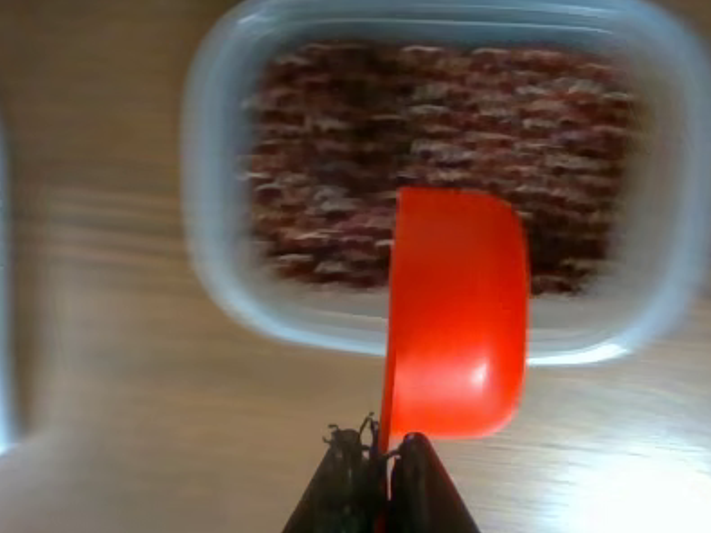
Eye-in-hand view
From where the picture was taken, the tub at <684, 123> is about 16.8 cm away.
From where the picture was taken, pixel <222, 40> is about 18.2 cm away.
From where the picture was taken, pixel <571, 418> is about 26.5 cm away.
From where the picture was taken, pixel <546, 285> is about 21.4 cm away.
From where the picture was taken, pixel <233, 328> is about 28.3 cm away.
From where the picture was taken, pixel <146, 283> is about 28.6 cm away.
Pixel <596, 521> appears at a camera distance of 27.3 cm.
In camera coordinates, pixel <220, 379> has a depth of 28.9 cm.
